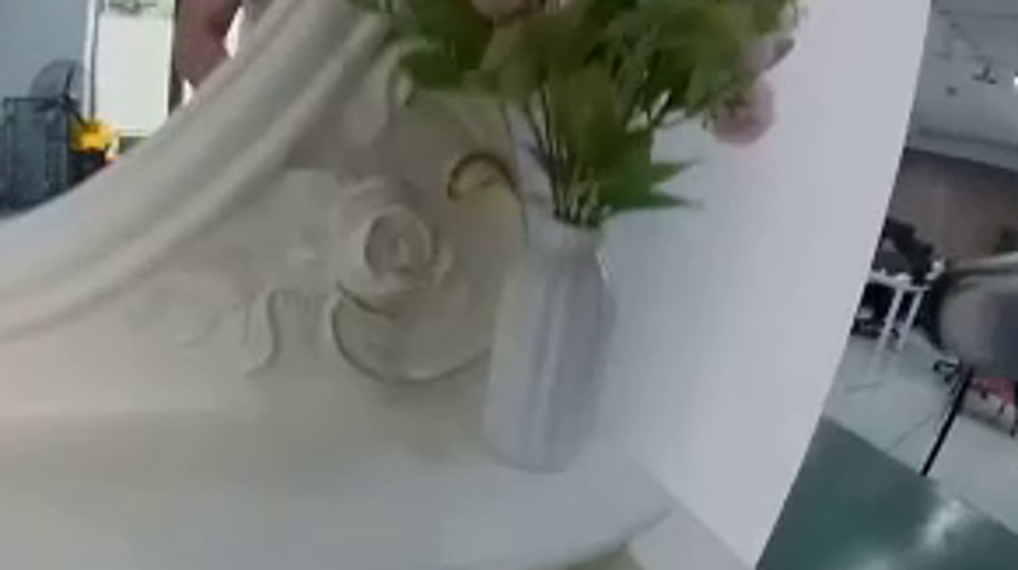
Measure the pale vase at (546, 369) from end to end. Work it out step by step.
Real span: about 12.3 cm
Opposite edges: (531, 471), (568, 225)
Apparent span = sqrt((568 - 531)^2 + (471 - 225)^2) = 249 px
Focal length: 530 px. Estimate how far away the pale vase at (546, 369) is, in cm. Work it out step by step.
Depth = focal length * real span / apparent span = 530 * 12.3 / 249 = 26.2 cm
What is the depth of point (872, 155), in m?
0.549
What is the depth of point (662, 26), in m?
0.160
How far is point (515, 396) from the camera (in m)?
0.256
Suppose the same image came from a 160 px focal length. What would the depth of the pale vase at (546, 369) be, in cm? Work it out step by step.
Depth = focal length * real span / apparent span = 160 * 12.3 / 249 = 7.9 cm
